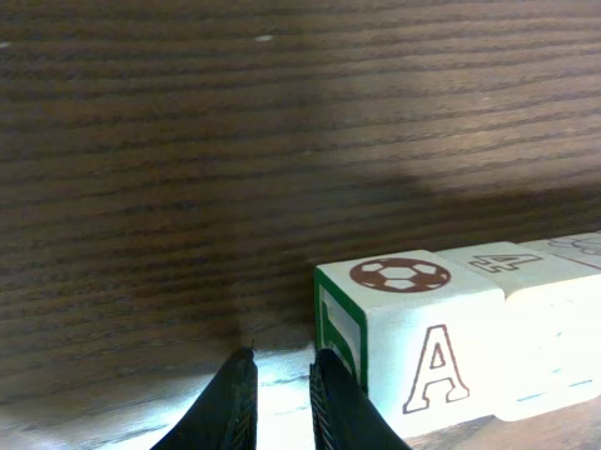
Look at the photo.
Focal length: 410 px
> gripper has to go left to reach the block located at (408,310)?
no
